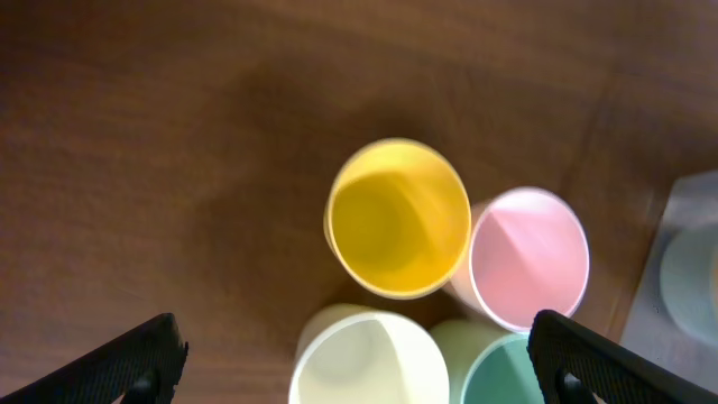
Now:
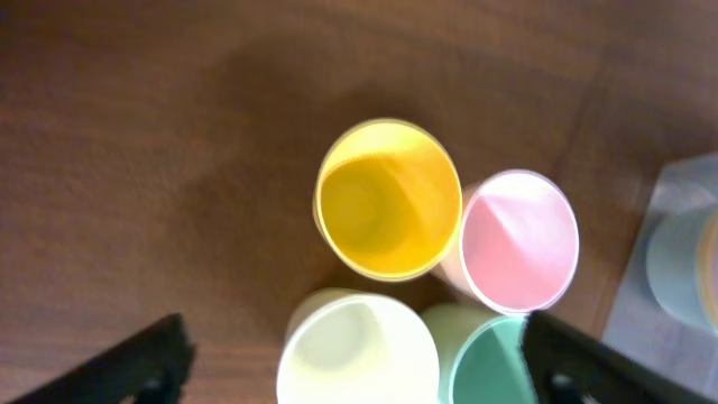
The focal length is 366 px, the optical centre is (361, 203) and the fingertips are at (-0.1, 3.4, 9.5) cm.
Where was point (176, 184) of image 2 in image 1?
[191, 201]
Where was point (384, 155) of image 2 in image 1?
[393, 173]
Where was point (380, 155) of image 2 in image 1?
[390, 173]
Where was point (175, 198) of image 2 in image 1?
[190, 215]
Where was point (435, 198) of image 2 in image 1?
[444, 216]
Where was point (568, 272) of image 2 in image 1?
[579, 289]
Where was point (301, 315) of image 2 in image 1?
[312, 331]
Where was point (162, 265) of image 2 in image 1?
[176, 280]
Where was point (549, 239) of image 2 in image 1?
[559, 256]
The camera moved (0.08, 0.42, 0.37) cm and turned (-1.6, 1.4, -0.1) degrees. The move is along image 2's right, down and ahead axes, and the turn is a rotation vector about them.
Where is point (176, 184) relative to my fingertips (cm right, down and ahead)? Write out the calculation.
In image 1: (191, 201)
Lens distortion: small
With the camera's turn undone = (191, 201) rotated by (1.6, -1.4, 0.1) degrees = (180, 190)
Shift in y = 190 − 184 = 6 px, too small to triangulate
Estimated depth ≈ 23.3 cm
Right of the camera = (x − centre x) × depth / focal length = (176 − 361) × 23.3 / 366 = -11.8 cm
Down from the camera = (y − centre y) × depth / focal length = (184 − 203) × 23.3 / 366 = -1.2 cm
Offset = (right, down, depth) − fingertips = (-11.8, -1.2, 23.3) − (-0.1, 3.4, 9.5) = (-11.7, -4.6, 13.8) cm
Would closing now pinch that exact spot? no
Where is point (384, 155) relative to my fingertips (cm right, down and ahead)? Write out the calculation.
In image 1: (393, 173)
Lens distortion: small
With the camera's turn undone = (393, 173) rotated by (1.6, -1.4, 0.1) degrees = (384, 163)
Shift in y = 163 − 155 = 8 px, too small to triangulate
Estimated depth ≈ 23.0 cm
Right of the camera = (x − centre x) × depth / focal length = (384 − 361) × 23.0 / 366 = 1.4 cm
Down from the camera = (y − centre y) × depth / focal length = (155 − 203) × 23.0 / 366 = -3.0 cm
Offset = (right, down, depth) − fingertips = (1.4, -3.0, 23.0) − (-0.1, 3.4, 9.5) = (1.5, -6.4, 13.5) cm
Would closing now pinch that exact spot? no
